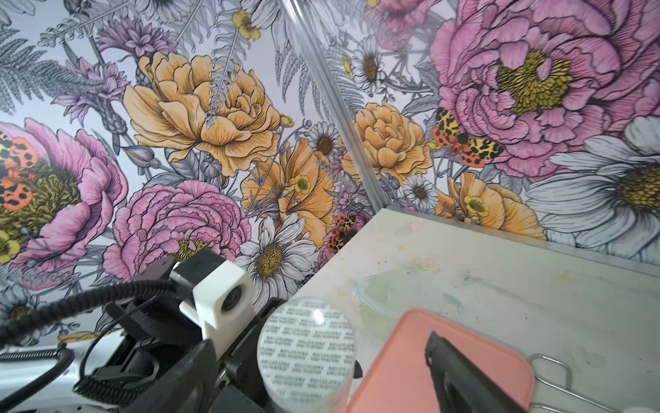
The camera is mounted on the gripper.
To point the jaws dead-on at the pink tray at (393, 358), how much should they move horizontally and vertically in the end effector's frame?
13.5 cm right, then 35.0 cm down.
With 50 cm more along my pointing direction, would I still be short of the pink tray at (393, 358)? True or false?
False.
